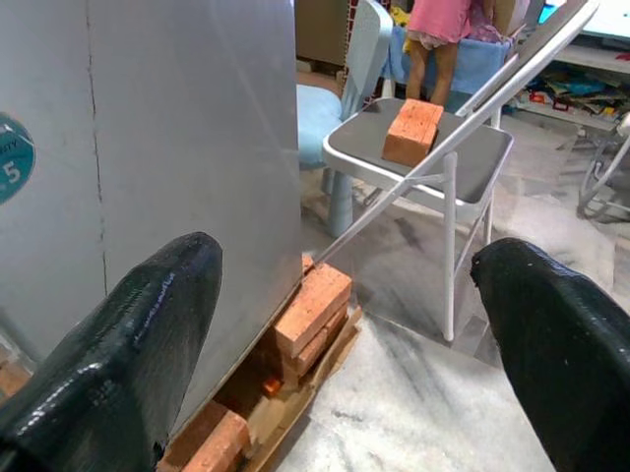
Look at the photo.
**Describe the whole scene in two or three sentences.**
Two black gripper fingers reach in from the sides of an indoor room with a grey and white marble-look floor. A large grey panel stands on the left with orange bricks near its base, and another brick sits on a folding chair. In the background there are a light blue chair, a small child in a pink top and a cluttered shelf.

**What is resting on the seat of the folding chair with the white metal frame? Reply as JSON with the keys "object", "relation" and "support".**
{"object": "brick", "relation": "on", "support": "folding chair seat"}

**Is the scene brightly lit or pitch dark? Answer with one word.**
Bright

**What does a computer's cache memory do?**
It keeps frequently used data close to the processor so that it can be reached more quickly.

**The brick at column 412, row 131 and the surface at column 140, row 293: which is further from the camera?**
brick at column 412, row 131

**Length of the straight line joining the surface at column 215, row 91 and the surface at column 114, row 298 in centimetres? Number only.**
41.8

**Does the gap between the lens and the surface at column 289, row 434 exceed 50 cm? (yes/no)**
Yes.

